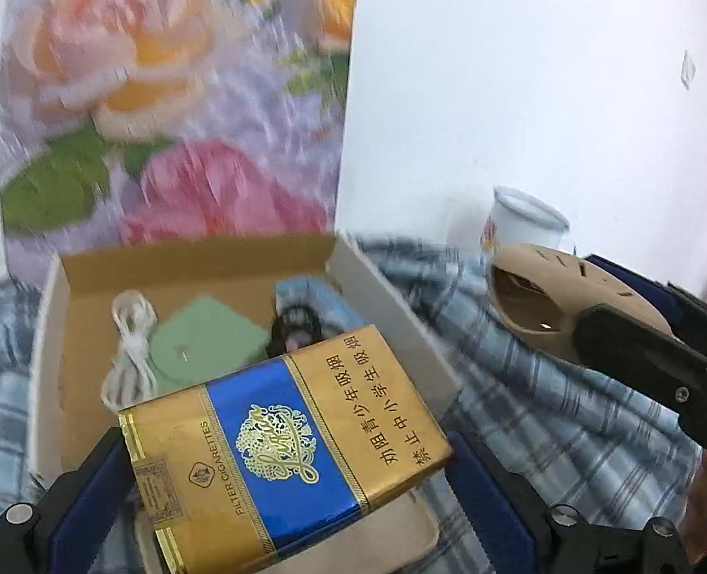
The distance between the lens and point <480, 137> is 49 centimeters.
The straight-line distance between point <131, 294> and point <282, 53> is 23 centimeters.
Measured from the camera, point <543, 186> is 59 centimeters away.
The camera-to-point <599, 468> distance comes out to 25 centimeters.
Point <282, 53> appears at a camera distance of 28 centimeters.
